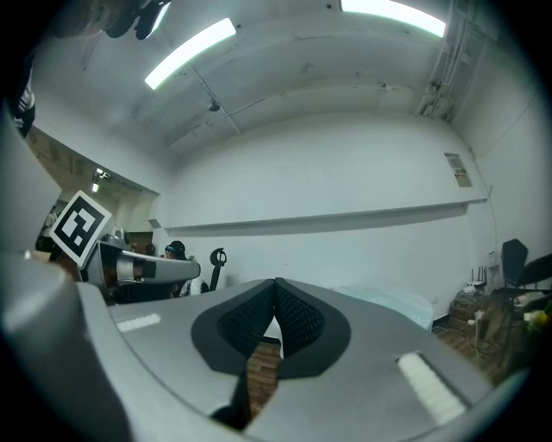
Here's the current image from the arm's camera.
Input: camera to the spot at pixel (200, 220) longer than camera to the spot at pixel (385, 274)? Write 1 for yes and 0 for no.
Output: 1
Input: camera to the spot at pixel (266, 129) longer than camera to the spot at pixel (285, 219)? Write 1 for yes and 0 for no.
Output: 1
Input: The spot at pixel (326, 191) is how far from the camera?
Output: 134cm.
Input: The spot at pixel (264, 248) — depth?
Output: 154cm.
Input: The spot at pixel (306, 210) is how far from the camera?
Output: 135cm.
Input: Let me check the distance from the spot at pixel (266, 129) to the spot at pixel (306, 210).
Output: 147cm.
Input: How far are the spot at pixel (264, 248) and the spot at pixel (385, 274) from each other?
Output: 140cm.
